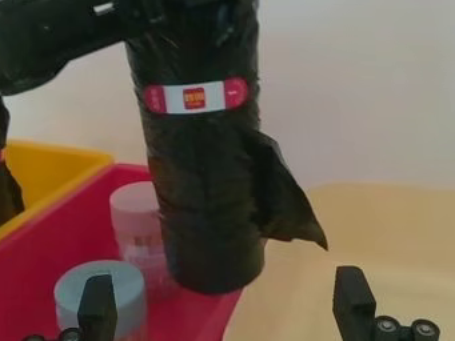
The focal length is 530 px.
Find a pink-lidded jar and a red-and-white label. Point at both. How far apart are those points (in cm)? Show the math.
Pink-lidded jar: pixel (134, 205), depth ~ 37.8 cm
Red-and-white label: pixel (220, 95), depth ~ 18.3 cm
Difference in the image plane ~ 7.6 cm
Depth difference = 37.8 - 18.3 = 19.5 cm
Straight-line distance = sqrt(difference in the image plane**2 + depth difference**2) = sqrt(7.6**2 + 19.5**2) = 20.9 cm
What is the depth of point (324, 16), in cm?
43.9
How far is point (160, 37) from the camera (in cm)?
17.2
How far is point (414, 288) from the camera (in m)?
0.413
